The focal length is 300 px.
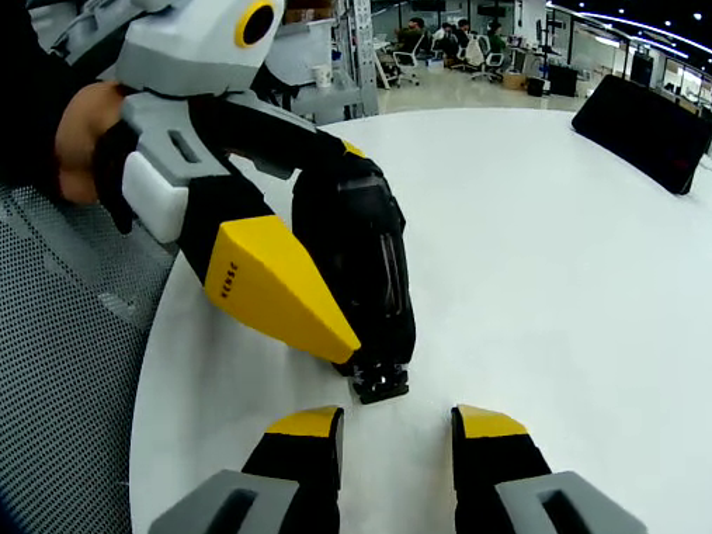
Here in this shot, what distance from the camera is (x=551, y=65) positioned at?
117.69 inches

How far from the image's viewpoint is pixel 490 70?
11.996 ft

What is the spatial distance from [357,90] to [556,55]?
16.227ft

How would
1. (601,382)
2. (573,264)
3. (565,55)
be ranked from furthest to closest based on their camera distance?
(565,55) > (573,264) > (601,382)

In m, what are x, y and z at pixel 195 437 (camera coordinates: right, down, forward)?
(-0.091, 0.093, 0.128)

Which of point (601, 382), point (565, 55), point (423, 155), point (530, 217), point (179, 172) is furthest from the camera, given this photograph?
point (565, 55)

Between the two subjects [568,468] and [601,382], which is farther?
[601,382]

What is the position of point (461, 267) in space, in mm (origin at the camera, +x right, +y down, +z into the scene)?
(68, 0, 186)

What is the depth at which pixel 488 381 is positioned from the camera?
5.09 inches

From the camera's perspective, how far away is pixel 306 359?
15.7cm

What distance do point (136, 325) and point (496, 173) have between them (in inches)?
14.26

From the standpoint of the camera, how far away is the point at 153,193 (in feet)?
0.219

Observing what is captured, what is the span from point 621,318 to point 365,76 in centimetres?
91.6

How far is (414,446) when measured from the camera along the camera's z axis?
0.114 meters

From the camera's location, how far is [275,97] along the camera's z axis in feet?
2.800

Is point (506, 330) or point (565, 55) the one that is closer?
point (506, 330)

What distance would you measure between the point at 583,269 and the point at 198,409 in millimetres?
264

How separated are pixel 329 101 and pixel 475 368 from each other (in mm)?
936

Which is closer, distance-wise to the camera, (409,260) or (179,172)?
(179,172)

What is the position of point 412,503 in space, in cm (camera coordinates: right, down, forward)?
(2.1, 10.0, 9.5)

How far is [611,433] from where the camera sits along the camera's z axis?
3.49 inches

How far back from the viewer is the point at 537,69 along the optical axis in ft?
10.540

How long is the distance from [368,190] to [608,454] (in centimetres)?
16.7
